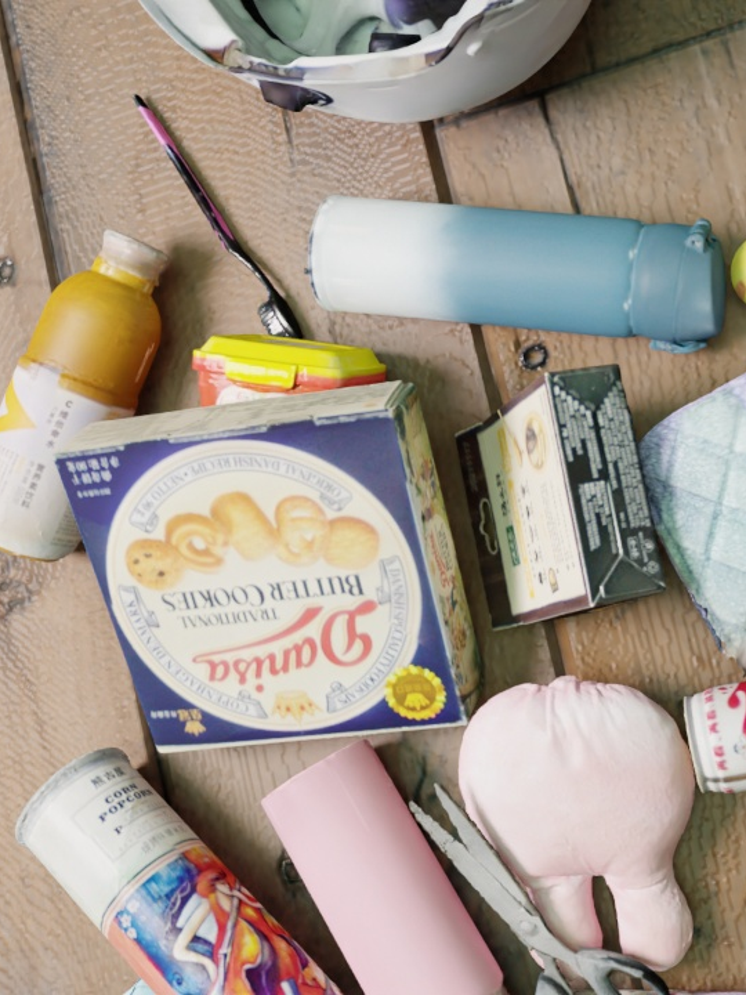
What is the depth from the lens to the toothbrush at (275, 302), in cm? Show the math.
Opposite edges: (142, 96), (286, 338)
Real size across the view ≈ 16.5 cm
Size in pixels = √((286 - 142)² + (338 - 96)²) = 282 px
Focal length ≈ 1270 px
Depth = focal length · real size / size in pixels = 1270 · 16.5 / 282 = 74.3 cm
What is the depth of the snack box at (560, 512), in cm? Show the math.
Opposite edges: (546, 373), (596, 608)
Real size across the view ≈ 12.3 cm
Size in pixels = √((596 - 546)² + (608 - 373)²) = 240 px
Depth = focal length · real size / size in pixels = 1270 · 12.3 / 240 = 65.1 cm
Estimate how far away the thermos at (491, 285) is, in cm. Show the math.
Opposite edges: (308, 258), (727, 290)
Real size across the view ≈ 22.4 cm
Size in pixels = √((727 - 308)² + (290 - 258)²) = 420 px
Depth = focal length · real size / size in pixels = 1270 · 22.4 / 420 = 67.7 cm
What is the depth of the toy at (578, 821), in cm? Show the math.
Opposite edges: (572, 675), (574, 948)
Real size across the view ≈ 14.0 cm
Size in pixels = √((574 - 572)² + (948 - 675)²) = 273 px
Depth = focal length · real size / size in pixels = 1270 · 14.0 / 273 = 65.1 cm
